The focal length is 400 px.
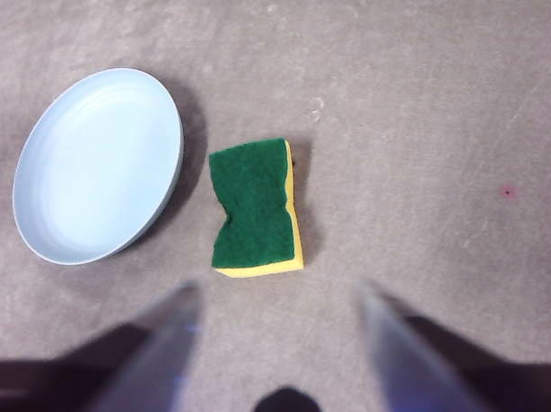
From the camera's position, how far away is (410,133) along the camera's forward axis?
0.31m

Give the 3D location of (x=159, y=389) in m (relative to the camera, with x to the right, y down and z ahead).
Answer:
(-0.028, 0.044, 0.097)

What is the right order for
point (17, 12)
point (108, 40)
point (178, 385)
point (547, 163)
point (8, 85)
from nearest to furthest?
point (178, 385), point (547, 163), point (108, 40), point (8, 85), point (17, 12)

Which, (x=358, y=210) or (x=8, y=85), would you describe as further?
(x=8, y=85)

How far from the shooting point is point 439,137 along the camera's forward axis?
30.2 centimetres

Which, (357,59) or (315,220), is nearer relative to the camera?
(315,220)

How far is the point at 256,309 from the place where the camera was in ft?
1.04

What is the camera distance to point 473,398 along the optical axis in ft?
0.23

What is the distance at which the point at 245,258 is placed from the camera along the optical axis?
29.7 centimetres

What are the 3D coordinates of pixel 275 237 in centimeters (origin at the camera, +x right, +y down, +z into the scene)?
(0.0, 2.3, 29.3)

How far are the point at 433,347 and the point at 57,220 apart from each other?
415 mm

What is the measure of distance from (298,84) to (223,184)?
11.7 cm

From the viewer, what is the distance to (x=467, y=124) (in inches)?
11.72

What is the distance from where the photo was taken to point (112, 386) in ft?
0.25

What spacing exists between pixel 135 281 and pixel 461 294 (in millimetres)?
270

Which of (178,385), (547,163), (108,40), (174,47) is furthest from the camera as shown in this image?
(108,40)

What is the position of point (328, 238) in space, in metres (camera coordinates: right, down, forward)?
(0.041, 0.025, 0.313)

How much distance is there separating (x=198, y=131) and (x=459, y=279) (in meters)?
0.26

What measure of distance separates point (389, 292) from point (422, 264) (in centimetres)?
3.0

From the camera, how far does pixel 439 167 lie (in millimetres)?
297

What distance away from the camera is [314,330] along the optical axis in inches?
11.70

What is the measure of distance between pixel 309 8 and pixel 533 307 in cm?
31.0

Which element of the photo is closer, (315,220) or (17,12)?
(315,220)
